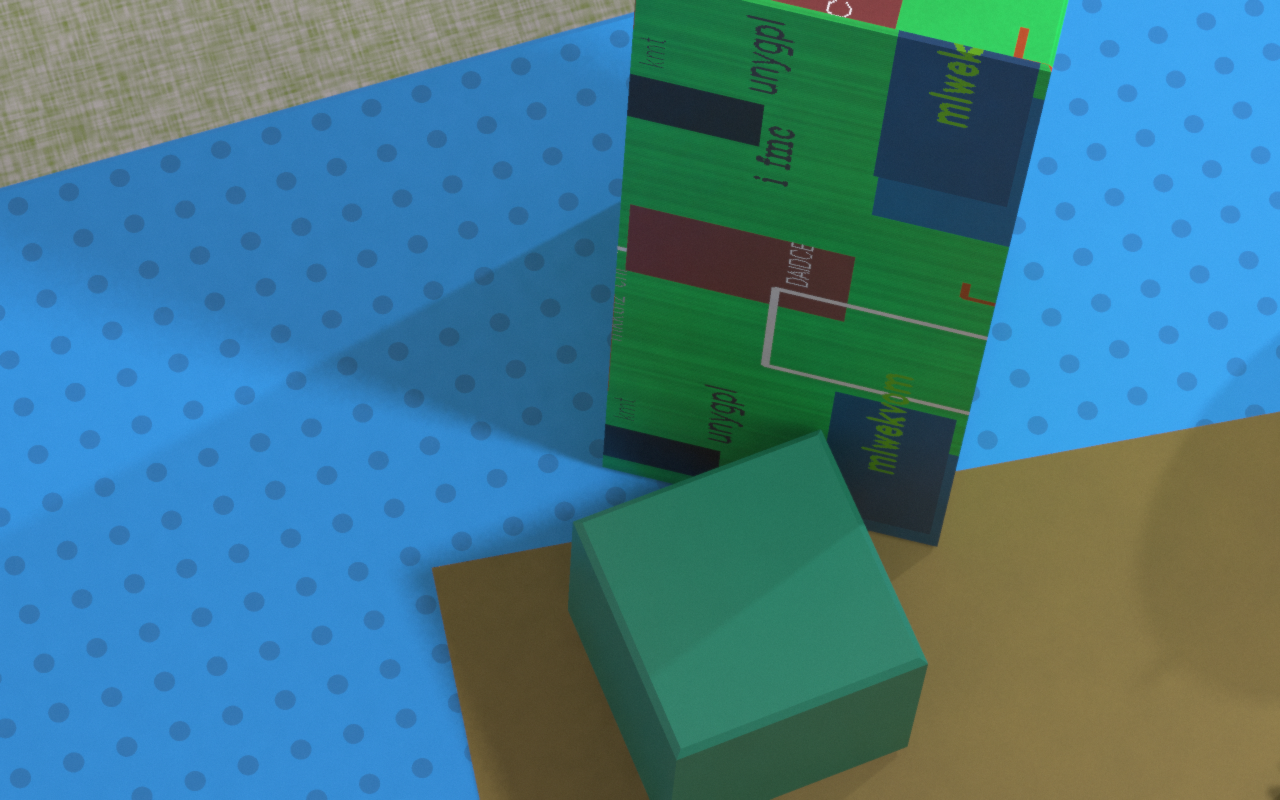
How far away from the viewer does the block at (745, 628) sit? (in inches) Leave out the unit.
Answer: 39.1
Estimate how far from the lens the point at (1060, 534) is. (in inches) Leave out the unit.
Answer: 41.7
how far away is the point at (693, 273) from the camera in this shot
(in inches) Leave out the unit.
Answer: 37.8
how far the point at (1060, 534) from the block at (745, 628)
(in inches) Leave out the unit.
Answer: 3.7
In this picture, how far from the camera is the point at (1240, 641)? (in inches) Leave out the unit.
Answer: 41.4
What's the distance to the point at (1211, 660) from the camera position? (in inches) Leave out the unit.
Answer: 41.3
